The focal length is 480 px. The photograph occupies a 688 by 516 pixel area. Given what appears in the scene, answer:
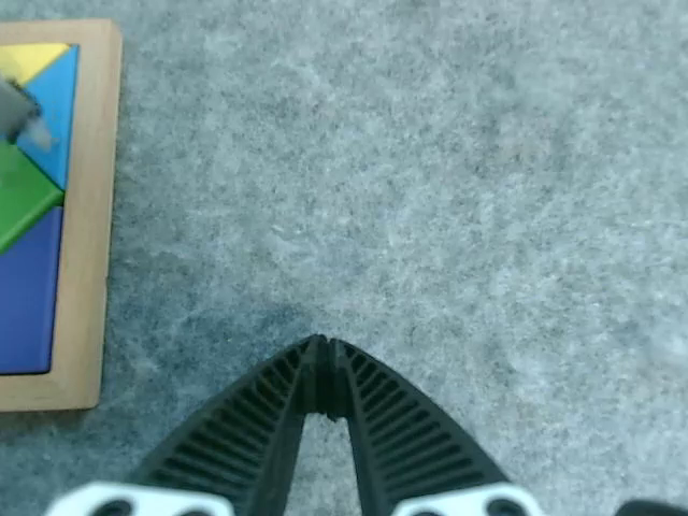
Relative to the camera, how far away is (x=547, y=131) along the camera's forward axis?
15.5cm

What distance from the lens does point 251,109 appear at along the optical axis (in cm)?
15.7

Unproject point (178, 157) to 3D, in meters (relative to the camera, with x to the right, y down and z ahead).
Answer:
(-0.056, -0.032, 0.154)

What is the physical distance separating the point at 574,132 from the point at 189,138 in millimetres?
122

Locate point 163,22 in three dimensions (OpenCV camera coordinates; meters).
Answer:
(-0.065, -0.080, 0.164)

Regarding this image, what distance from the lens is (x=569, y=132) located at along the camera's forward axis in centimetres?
15.4

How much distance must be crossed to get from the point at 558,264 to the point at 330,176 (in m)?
0.074

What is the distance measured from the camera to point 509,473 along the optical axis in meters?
0.134

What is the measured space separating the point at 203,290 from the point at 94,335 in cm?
3.2

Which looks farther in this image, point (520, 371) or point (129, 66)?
point (129, 66)

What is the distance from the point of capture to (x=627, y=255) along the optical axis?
146 millimetres

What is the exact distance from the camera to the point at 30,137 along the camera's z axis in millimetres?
145

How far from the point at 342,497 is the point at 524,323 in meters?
0.071

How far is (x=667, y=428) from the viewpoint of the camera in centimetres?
13.6

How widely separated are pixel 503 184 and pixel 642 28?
7.4cm

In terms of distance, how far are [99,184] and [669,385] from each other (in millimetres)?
175

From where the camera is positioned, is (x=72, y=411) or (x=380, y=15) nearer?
(x=72, y=411)

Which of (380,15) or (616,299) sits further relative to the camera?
(380,15)

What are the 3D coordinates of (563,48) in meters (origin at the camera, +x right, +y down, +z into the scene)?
(0.068, -0.069, 0.161)

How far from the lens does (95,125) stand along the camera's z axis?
148 millimetres

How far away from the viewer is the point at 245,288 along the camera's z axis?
0.145 metres
